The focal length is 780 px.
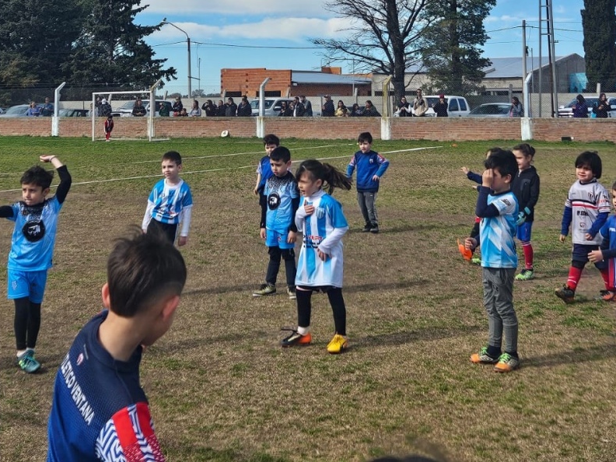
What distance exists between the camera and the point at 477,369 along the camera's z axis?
263 inches

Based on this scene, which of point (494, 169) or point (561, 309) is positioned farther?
point (561, 309)

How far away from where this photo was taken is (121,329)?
93.2 inches

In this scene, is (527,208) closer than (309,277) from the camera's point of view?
No

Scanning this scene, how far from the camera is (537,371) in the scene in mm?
6616

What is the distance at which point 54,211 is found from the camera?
6760 mm

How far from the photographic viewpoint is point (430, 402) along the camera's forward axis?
5.92m

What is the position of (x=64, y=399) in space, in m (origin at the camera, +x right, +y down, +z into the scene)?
(-0.77, 0.53, 2.43)

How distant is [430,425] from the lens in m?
5.50

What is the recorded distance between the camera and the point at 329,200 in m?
7.27

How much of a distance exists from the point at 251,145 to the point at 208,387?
22.3 metres

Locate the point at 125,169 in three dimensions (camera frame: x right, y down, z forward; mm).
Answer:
(-4917, -1667, 20866)

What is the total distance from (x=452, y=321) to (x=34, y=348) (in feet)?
13.5

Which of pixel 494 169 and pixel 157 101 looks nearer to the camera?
pixel 494 169

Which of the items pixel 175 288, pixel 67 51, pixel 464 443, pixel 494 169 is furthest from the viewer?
pixel 67 51

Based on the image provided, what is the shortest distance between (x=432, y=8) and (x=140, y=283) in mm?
46499

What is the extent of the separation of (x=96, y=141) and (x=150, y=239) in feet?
97.7

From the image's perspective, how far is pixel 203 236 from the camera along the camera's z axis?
12562mm

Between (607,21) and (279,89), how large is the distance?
25.5m

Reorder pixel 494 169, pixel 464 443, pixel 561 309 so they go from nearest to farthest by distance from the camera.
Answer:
pixel 464 443 → pixel 494 169 → pixel 561 309

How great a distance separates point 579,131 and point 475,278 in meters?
18.9

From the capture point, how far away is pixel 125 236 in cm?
250

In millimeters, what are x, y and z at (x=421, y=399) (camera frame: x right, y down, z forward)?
(869, 1293, 5979)
